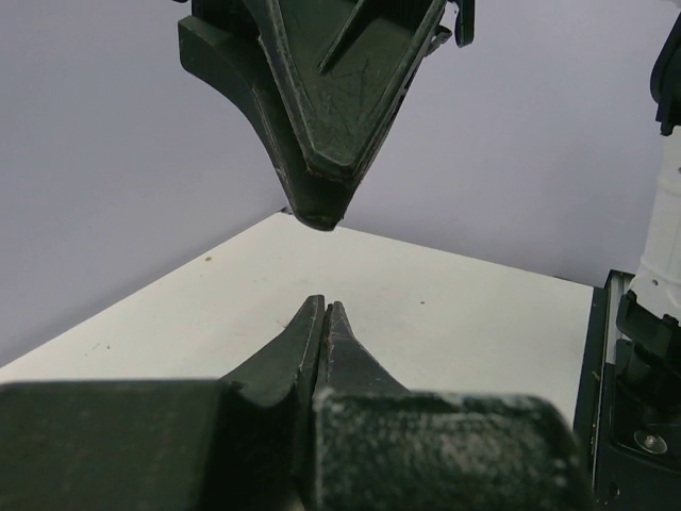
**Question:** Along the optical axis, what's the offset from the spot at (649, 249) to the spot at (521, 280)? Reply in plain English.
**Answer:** 0.325 m more distance.

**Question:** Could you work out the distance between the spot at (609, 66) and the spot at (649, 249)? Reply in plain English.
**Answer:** approx 0.359 m

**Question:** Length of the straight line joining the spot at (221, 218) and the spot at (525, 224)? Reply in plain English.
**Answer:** 0.619 m

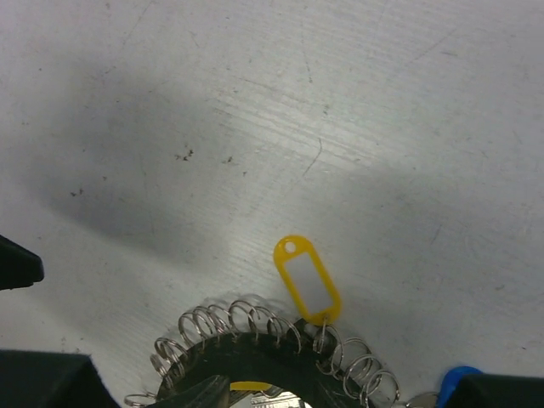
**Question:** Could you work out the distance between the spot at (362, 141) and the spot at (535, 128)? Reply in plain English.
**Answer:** approx 0.067 m

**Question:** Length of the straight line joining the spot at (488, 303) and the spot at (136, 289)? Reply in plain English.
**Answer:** 0.184 m

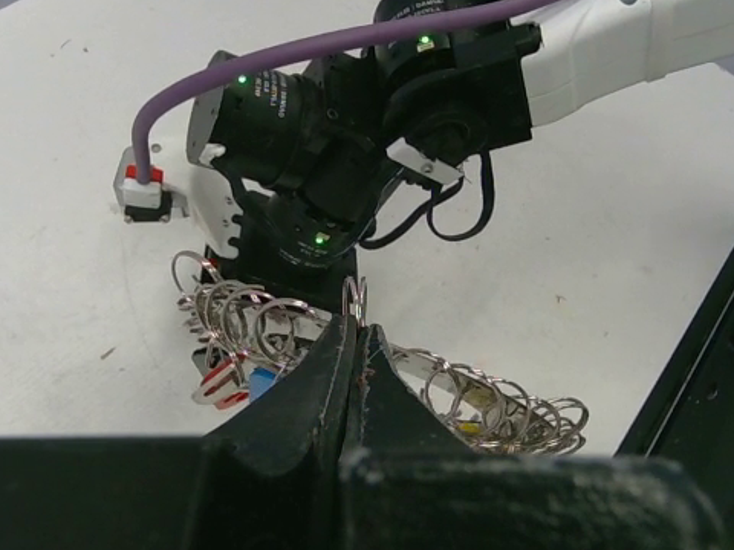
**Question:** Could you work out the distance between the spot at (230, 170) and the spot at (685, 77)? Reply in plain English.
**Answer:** approx 0.622 m

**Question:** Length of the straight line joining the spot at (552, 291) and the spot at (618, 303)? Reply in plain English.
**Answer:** 0.063 m

